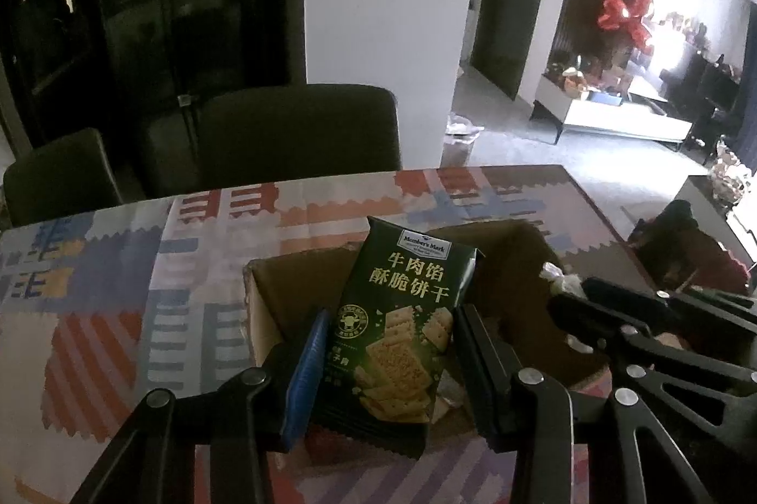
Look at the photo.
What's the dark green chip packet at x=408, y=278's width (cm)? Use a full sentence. To grasp the dark green chip packet at x=408, y=278, the gripper must open about 4.1 centimeters.
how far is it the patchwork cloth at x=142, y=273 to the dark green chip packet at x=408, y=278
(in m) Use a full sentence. As the crow flies, the patchwork cloth at x=142, y=273 to the dark green chip packet at x=408, y=278 is 0.436 meters.
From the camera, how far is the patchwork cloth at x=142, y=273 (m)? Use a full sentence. The distance between the lens and the patchwork cloth at x=142, y=273 is 0.373 meters.
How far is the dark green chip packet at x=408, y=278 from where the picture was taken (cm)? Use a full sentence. The dark green chip packet at x=408, y=278 lies at roughly 12.4 centimeters from the camera.
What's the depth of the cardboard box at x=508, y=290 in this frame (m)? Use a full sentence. The distance between the lens and the cardboard box at x=508, y=290 is 0.317 meters.
